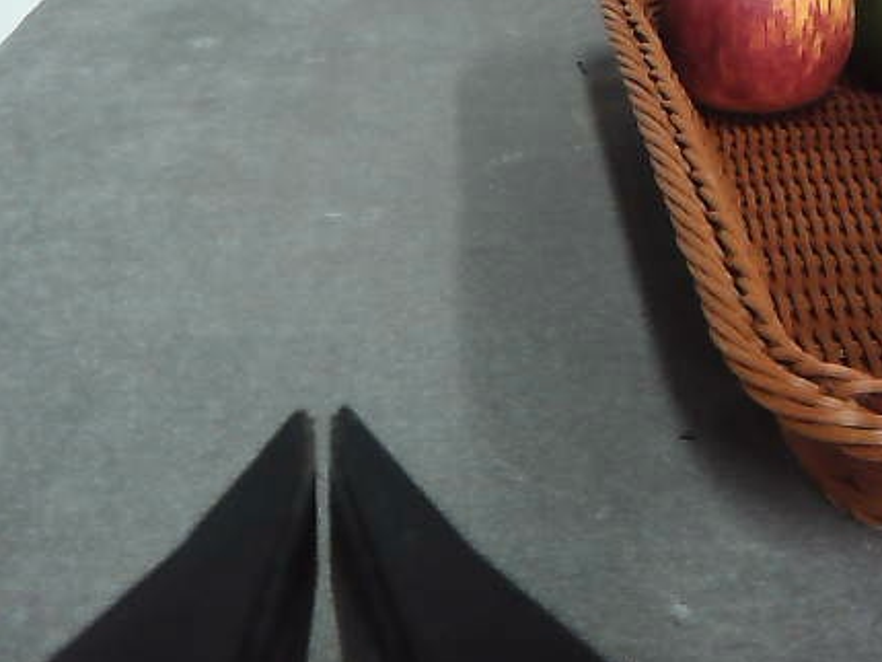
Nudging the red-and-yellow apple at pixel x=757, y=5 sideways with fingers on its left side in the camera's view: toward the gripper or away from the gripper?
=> away from the gripper
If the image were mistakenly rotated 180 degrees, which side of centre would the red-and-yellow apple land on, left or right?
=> left
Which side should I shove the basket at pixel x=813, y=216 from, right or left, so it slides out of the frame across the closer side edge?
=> left
